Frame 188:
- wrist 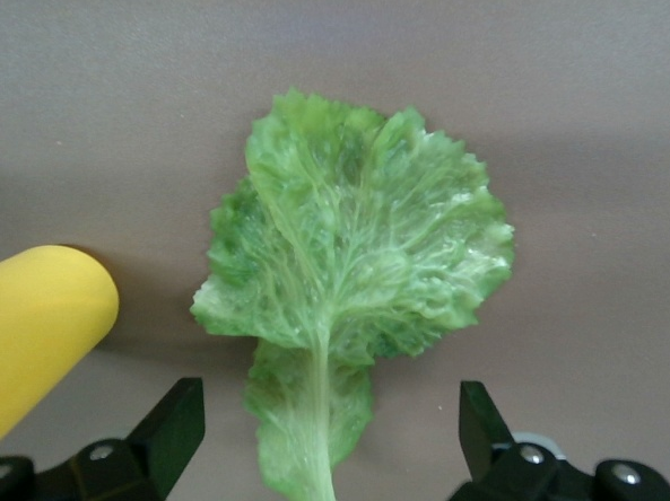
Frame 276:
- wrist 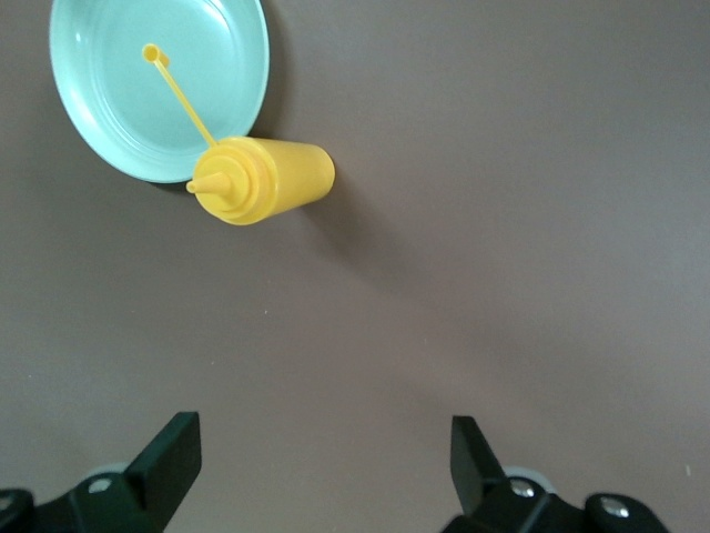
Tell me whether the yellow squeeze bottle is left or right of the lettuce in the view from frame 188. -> Left
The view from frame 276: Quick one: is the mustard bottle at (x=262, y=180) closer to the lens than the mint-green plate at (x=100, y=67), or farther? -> Closer
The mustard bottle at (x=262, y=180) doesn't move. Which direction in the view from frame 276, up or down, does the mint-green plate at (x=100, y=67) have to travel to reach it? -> Down
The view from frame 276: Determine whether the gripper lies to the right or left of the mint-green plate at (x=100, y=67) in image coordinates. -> Right
